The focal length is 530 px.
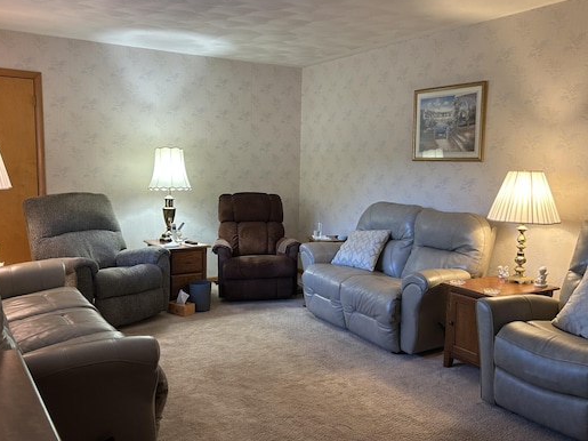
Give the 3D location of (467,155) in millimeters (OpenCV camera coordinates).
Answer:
(1410, -524, 4282)

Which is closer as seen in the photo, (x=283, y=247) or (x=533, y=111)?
(x=533, y=111)

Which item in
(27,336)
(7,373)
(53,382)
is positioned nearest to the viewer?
(7,373)

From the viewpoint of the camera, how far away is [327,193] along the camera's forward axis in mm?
6035

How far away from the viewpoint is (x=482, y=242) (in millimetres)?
3909

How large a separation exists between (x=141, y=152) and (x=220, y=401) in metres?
3.19

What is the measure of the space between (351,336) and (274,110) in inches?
121

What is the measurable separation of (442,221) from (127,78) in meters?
3.36

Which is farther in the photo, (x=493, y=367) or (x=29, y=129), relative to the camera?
(x=29, y=129)

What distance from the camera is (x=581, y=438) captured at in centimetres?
252

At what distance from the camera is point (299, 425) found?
2746mm

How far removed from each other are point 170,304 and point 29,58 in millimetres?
2559

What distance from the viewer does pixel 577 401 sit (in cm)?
251

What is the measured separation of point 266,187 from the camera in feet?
20.5

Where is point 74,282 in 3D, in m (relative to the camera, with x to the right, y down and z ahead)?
(-1.62, 0.46, 3.89)

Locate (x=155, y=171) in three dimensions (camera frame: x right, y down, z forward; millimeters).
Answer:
(-1334, -468, 5095)

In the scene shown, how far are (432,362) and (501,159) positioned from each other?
1.64 metres

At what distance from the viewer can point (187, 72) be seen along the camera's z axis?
559cm

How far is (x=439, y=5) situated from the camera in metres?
3.63

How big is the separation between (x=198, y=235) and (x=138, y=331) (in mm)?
1811

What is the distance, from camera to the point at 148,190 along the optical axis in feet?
18.0

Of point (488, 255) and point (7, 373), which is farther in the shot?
point (488, 255)

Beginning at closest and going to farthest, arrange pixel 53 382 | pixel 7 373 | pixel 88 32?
pixel 7 373, pixel 53 382, pixel 88 32
